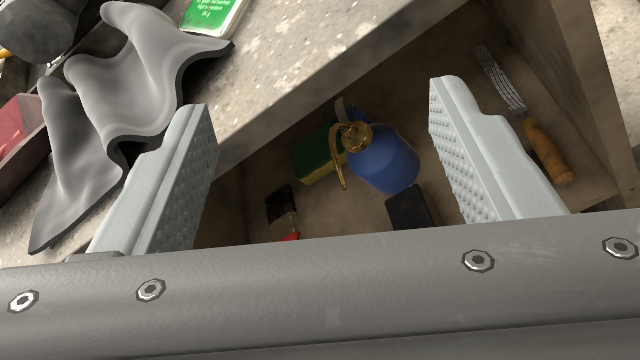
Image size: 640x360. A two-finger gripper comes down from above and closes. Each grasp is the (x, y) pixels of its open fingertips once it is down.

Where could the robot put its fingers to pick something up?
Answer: [[501, 114], [532, 96]]

